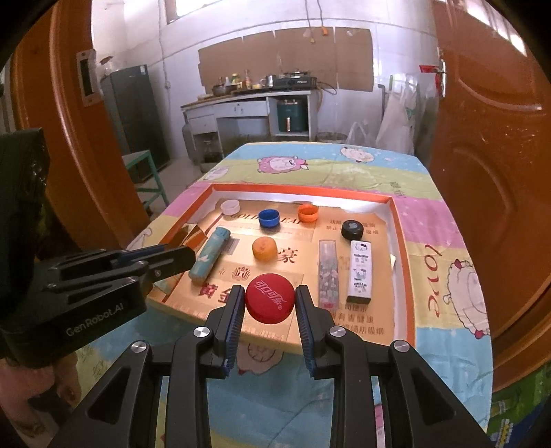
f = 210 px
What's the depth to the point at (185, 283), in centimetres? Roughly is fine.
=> 24 centimetres
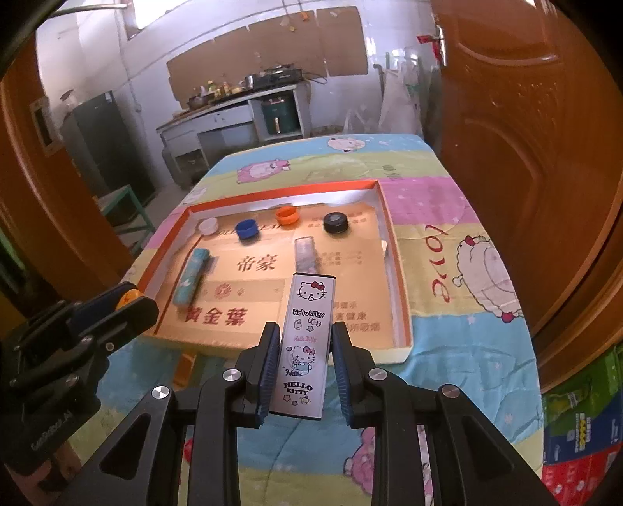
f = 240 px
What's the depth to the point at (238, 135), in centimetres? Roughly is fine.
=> 177 centimetres
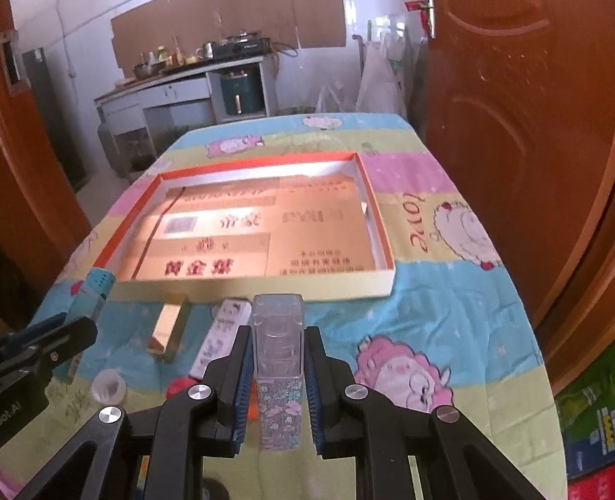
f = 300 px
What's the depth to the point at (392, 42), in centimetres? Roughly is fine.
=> 116 centimetres
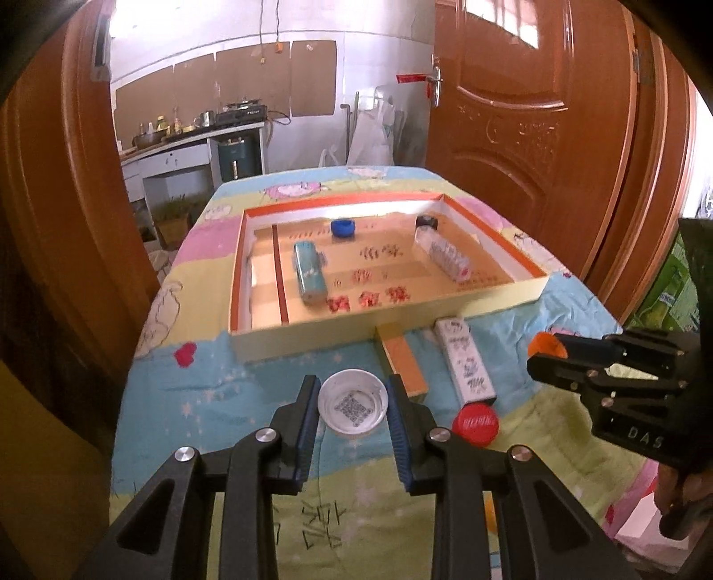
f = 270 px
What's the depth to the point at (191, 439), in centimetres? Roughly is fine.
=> 14 centimetres
